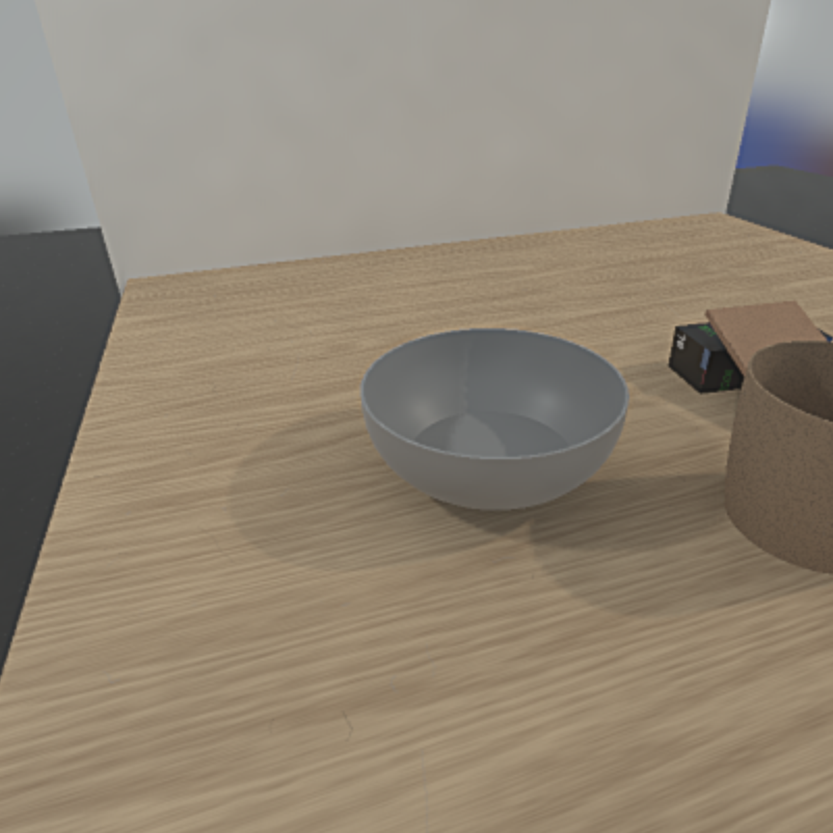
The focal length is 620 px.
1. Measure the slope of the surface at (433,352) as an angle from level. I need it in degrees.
84°
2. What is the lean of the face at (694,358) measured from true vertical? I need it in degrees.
0°
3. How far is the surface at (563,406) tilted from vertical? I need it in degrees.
39°
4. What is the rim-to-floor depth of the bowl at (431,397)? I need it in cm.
4.8 cm
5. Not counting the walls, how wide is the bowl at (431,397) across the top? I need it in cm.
14.0 cm
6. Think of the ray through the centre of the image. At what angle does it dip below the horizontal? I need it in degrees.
32°
